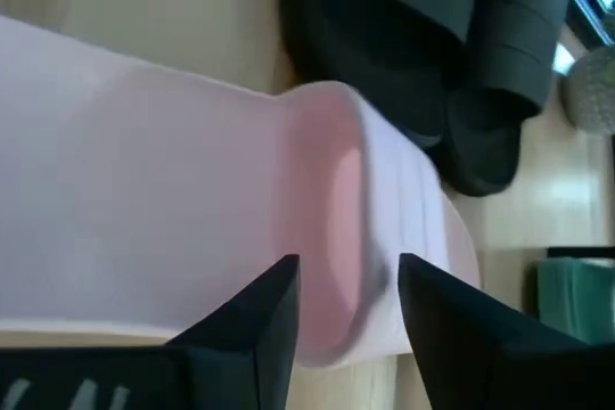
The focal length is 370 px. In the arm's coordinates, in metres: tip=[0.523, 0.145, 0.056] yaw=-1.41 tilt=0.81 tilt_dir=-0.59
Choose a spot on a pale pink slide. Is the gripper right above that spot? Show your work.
Pale pink slide: pixel (146, 177)
Spot straight below the gripper: (352, 269)
Gap right in the picture ≈ -0.052 m
Gap up in the picture ≈ 0.029 m
Picture right, in the arm's axes = (cos(yaw), sin(yaw)) = (cos(-1.41), sin(-1.41)) = (0.160, -0.987)
Picture up, in the arm's axes = (-sin(yaw), cos(yaw)) = (0.987, 0.160)
Move = gap right * picture right + gap up * picture up = -0.052 * (0.160, -0.987) + 0.029 * (0.987, 0.160) = (0.020, 0.056) m
New position = tip + move = (0.523, 0.145) + (0.020, 0.056) = (0.543, 0.201) m
Length of the move = sqrt(0.020^2 + 0.056^2) = 0.059 m
Lined up (within 0.02 m)? 0.059 >= 0.02, so no
